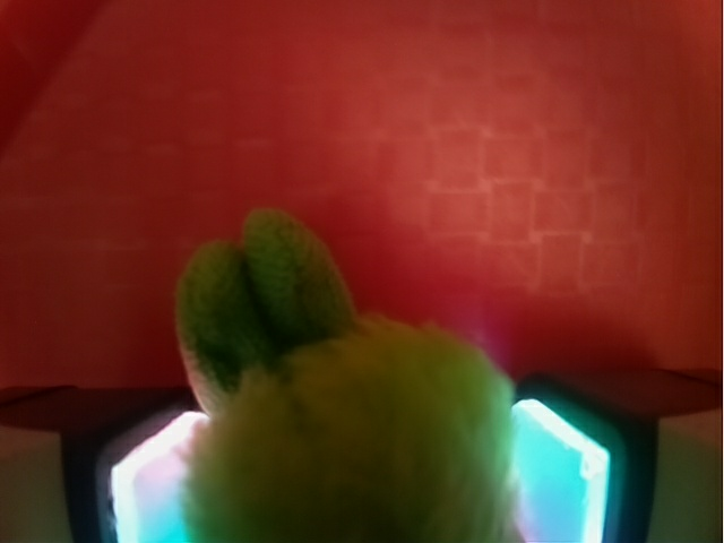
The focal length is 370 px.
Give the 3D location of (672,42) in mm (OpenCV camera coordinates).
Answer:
(68, -49, 67)

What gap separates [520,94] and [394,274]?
4.4 centimetres

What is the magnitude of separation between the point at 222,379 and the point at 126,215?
42mm

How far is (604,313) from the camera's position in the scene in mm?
76

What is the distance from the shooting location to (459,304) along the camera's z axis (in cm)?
7.8

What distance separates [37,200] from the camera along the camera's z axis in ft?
0.261

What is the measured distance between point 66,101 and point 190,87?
0.097 ft

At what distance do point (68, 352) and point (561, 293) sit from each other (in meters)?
0.112

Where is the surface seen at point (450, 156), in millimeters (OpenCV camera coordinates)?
(21, -24, 74)

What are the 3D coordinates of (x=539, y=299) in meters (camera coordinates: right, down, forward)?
(0.041, 0.005, 0.077)

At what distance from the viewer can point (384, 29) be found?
0.233ft

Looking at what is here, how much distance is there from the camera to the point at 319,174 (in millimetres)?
76

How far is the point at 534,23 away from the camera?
2.71 inches

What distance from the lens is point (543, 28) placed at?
6.9 cm

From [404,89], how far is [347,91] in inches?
0.44

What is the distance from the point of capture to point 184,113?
75 mm

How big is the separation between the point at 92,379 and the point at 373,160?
0.268 feet

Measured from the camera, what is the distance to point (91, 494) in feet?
0.146
